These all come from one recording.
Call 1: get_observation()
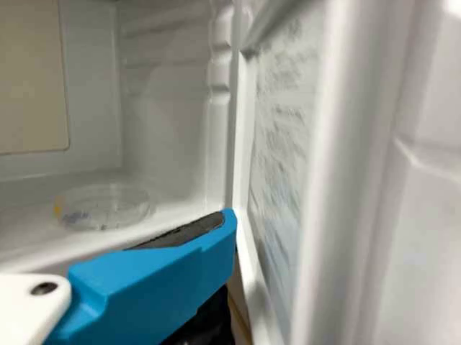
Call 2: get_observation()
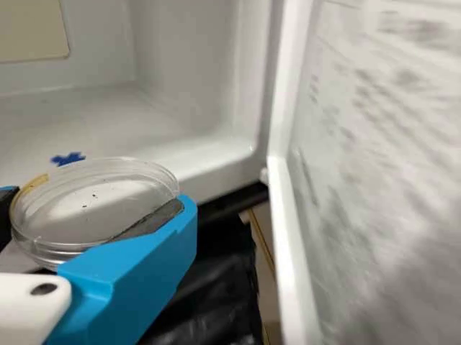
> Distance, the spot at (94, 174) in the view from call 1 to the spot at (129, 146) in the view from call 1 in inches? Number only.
2.4
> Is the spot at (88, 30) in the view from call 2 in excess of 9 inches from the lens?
yes
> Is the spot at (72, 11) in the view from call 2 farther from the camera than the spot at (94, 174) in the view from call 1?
no
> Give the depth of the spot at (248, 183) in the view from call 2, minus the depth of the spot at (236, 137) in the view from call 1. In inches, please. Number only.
-1.7
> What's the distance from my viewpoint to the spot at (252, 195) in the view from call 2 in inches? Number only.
10.8
